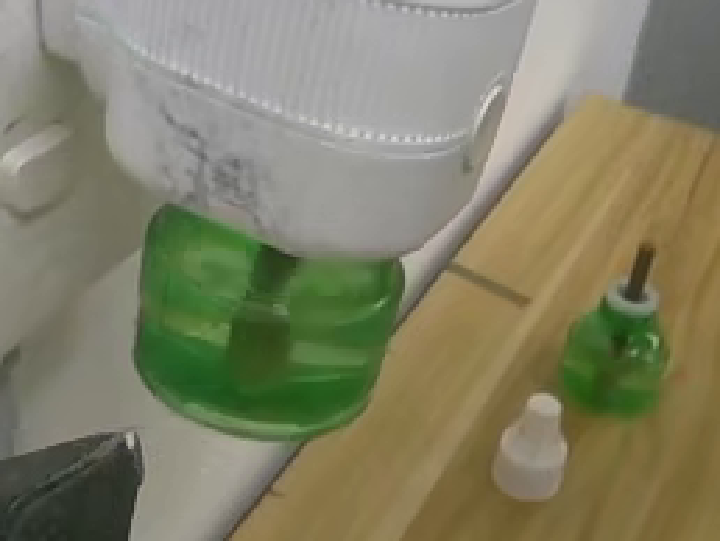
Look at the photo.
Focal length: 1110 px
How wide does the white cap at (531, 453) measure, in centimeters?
approximately 2.5 cm
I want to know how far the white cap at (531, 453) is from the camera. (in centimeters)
approximately 40.7 cm
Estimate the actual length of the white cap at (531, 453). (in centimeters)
approximately 4.0 cm
